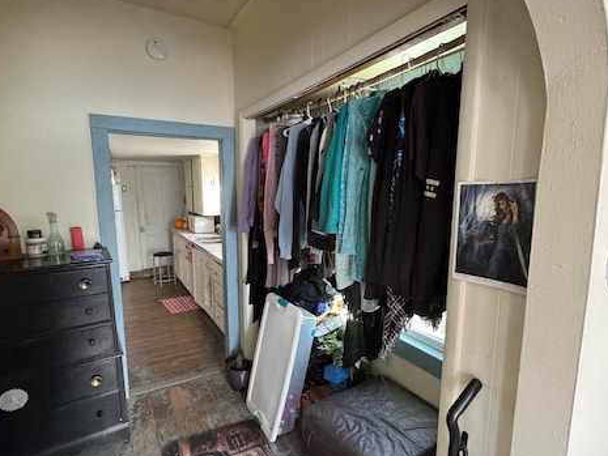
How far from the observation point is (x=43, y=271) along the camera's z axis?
1739 millimetres

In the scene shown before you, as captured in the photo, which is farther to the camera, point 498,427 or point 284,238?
point 284,238

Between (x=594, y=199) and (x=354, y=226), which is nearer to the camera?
(x=594, y=199)

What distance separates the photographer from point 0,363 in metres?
1.69

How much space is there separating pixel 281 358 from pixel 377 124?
58.2 inches

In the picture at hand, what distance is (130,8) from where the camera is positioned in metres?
2.26

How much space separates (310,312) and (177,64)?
1.96 m

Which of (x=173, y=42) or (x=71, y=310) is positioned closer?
(x=71, y=310)

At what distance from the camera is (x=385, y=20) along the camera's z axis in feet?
3.79

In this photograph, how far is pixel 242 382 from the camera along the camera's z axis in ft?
7.95

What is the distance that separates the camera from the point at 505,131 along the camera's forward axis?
791 millimetres

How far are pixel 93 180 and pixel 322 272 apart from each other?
63.0 inches

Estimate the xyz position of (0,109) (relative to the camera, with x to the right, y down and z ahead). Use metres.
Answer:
(-1.71, -0.67, 2.00)

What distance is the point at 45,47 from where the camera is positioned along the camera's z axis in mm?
2077

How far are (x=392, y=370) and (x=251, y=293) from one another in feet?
3.92

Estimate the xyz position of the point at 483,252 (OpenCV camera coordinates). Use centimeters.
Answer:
(47, 7, 82)

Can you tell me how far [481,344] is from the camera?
85 cm

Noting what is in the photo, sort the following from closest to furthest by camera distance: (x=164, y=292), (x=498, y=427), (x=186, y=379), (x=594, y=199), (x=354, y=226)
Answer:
(x=594, y=199) → (x=498, y=427) → (x=354, y=226) → (x=186, y=379) → (x=164, y=292)

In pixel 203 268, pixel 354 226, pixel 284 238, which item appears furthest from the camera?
pixel 203 268

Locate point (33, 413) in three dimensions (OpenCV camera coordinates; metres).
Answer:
(-1.42, 0.98, 1.77)

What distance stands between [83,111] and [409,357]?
2.47 meters

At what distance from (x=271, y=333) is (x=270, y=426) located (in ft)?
1.78

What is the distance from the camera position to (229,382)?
2551 millimetres
